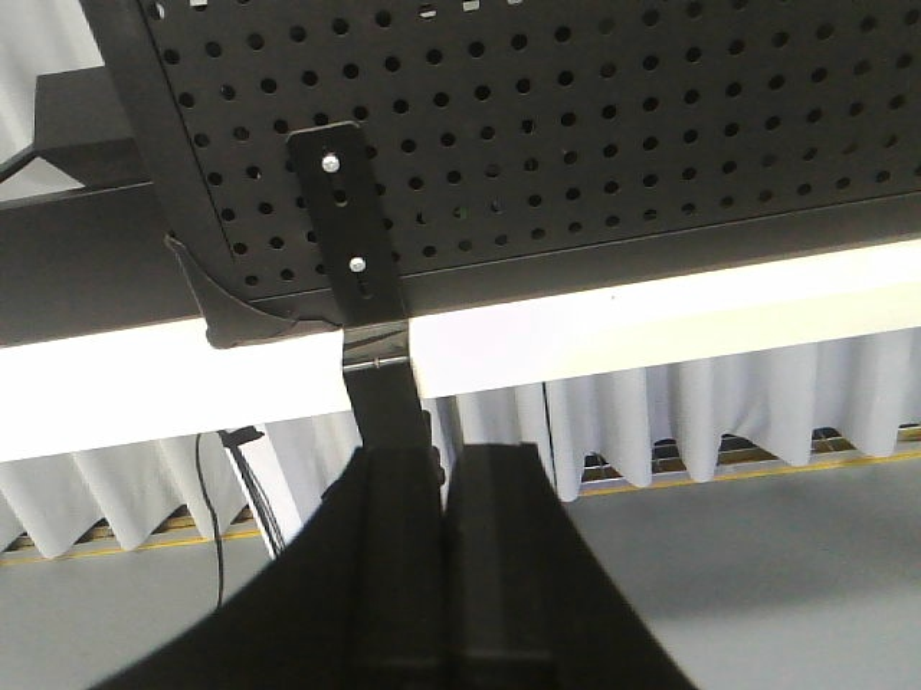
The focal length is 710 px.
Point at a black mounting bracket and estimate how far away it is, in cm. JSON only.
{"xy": [334, 171], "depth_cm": 29.1}
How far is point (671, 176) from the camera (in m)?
0.300
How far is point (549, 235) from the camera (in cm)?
31.4
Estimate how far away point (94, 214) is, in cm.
33.6
